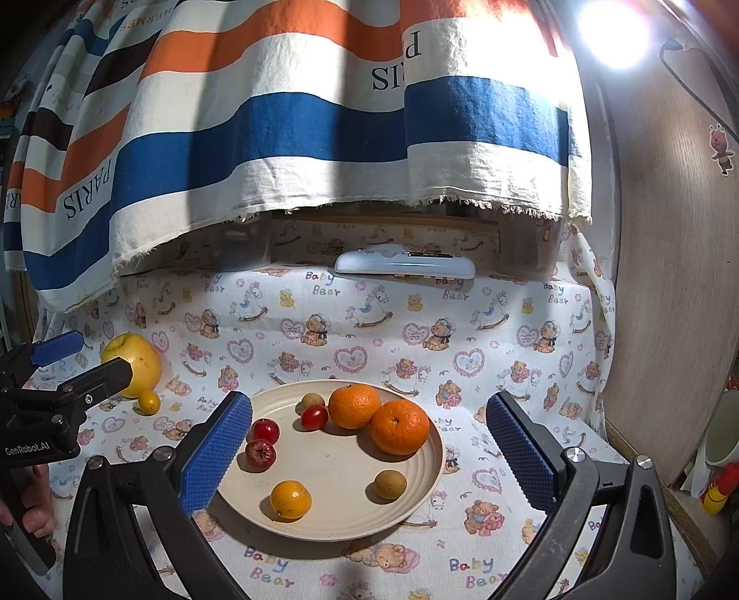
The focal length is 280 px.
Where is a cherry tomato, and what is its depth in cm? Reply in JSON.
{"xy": [314, 417], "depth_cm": 24.9}
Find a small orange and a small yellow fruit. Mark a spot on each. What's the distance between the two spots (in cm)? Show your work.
Small orange: at (352, 405), depth ≈ 24.0 cm
Small yellow fruit: at (291, 501), depth ≈ 14.8 cm
Offset in the image plane ≈ 5.3 cm
Depth offset = 24.0 − 14.8 = 9.2 cm
Distance = √(offset in the image plane² + depth offset²) = √(5.3² + 9.2²) = 10.6 cm
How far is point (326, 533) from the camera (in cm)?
14.0
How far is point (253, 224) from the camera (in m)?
0.29
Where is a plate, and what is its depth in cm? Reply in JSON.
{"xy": [337, 463], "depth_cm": 21.1}
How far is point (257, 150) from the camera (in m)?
0.20
